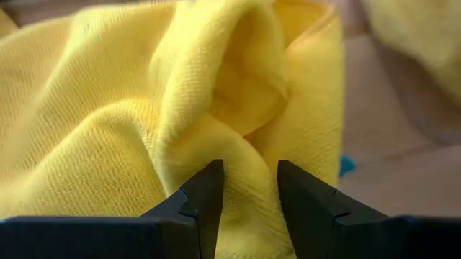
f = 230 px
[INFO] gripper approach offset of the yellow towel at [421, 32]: 0.06 meters
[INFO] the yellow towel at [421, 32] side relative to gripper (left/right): Right
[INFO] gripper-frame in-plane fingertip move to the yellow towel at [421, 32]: 0.11 meters to the right, then 0.06 meters up
